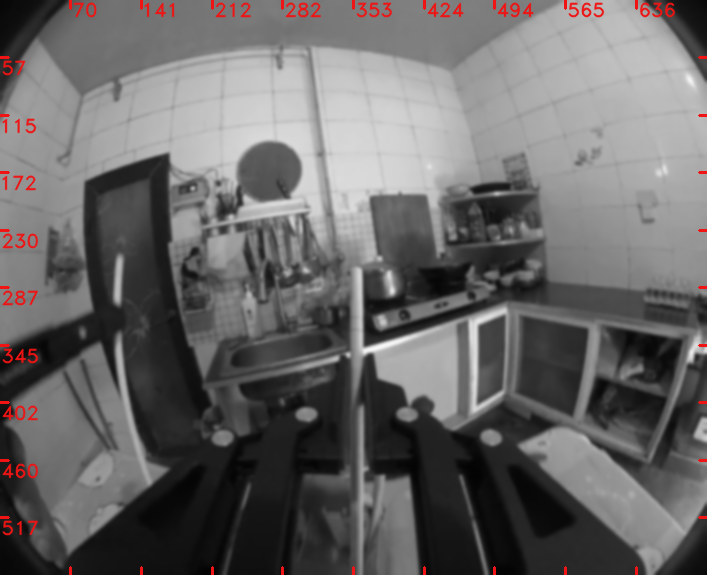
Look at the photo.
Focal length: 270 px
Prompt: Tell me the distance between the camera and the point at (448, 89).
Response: ~6.0 feet.

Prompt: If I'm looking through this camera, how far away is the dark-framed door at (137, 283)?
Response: ~3.9 feet.

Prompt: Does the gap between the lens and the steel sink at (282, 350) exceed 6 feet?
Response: No.

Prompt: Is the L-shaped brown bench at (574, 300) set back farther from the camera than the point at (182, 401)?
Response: No.

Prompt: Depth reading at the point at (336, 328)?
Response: ~4.5 feet.

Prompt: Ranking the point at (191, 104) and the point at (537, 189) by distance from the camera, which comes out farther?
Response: The point at (537, 189).

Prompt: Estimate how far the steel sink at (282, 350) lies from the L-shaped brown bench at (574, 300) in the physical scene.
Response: ~4.9 feet.

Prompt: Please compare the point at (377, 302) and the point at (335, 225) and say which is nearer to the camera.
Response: The point at (377, 302).

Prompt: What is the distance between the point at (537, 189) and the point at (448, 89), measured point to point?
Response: ~4.0 feet.

